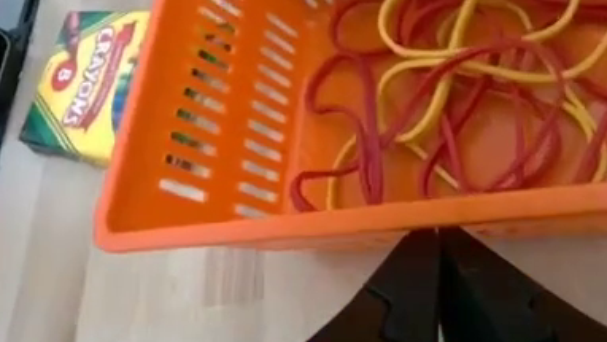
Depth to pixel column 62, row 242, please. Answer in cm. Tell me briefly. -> 25.2 centimetres.
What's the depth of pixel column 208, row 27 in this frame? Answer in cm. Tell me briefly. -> Maybe 16.3 centimetres.
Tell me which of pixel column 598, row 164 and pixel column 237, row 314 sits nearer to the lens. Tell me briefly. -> Pixel column 598, row 164 is closer.
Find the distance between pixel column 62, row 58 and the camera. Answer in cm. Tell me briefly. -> Roughly 27.6 centimetres.
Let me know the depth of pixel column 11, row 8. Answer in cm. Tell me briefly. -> I'd estimate 34.7 centimetres.
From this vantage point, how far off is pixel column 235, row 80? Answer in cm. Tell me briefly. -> Pixel column 235, row 80 sits about 16.9 centimetres away.
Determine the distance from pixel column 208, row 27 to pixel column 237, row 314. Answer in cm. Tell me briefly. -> It comes to 9.4 centimetres.
